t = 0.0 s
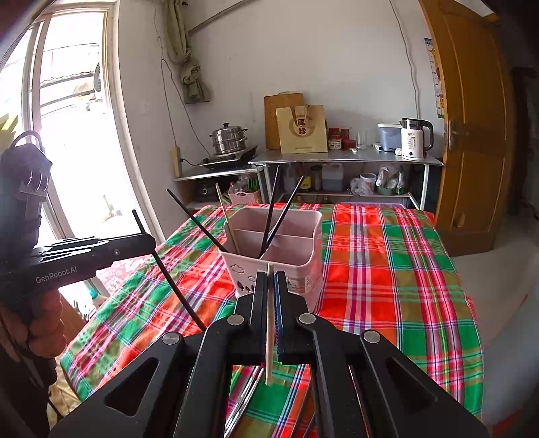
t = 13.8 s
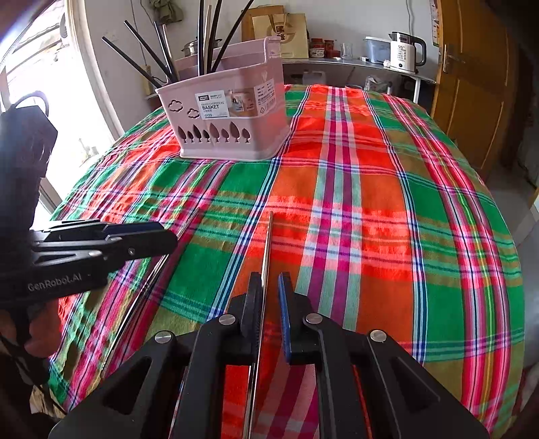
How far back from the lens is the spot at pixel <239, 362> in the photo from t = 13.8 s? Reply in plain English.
It's roughly 2.6 inches from the lens.
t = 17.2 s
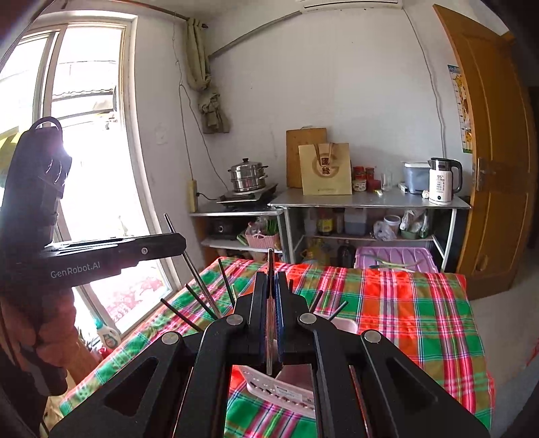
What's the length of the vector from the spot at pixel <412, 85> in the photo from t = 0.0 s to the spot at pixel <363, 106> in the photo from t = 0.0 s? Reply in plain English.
It comes to 18.3 inches.
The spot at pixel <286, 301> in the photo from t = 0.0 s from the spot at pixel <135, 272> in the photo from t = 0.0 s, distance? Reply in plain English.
20.8 inches or so.
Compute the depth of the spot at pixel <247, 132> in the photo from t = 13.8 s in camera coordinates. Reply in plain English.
8.4 inches, roughly.
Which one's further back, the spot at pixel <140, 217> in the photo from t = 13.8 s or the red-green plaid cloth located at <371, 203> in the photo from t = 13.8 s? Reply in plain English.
The spot at pixel <140, 217> in the photo from t = 13.8 s, it's more distant.
